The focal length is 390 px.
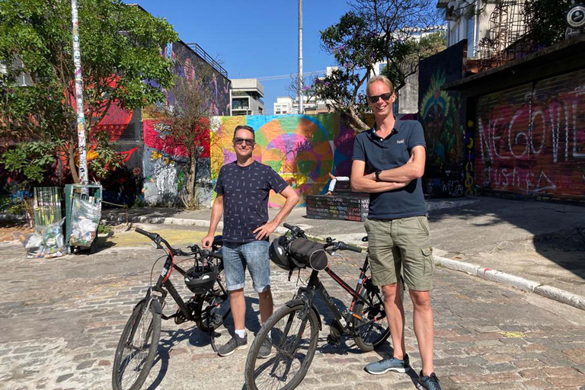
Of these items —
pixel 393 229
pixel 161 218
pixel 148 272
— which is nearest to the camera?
pixel 393 229

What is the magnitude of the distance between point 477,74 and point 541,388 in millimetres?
10600

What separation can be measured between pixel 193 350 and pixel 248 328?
0.65 metres

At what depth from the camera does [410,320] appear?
4250 millimetres

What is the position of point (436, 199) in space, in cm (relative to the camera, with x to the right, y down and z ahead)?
(459, 13, 1255)

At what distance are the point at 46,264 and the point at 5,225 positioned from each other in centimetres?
635

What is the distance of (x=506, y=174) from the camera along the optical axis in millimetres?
11539

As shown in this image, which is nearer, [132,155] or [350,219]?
[350,219]

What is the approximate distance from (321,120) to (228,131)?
389 centimetres

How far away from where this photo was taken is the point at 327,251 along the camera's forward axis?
305 cm

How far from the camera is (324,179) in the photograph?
16141 mm

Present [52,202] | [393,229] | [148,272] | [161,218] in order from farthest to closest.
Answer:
[161,218] → [52,202] → [148,272] → [393,229]

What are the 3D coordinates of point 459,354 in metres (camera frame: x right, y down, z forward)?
(1.46, 1.39, 3.42)

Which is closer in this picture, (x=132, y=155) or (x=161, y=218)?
(x=161, y=218)

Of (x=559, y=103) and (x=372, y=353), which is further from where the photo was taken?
(x=559, y=103)

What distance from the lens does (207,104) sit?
55.3 feet

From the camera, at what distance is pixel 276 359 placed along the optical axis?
2861mm

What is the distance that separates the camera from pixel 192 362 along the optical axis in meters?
3.37

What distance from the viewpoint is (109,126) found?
650 inches

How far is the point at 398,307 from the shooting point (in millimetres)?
3074

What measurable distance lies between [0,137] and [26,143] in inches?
65.4

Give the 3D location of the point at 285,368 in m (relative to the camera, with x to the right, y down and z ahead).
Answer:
(-0.05, 1.28, 2.90)

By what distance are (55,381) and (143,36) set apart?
1001 centimetres
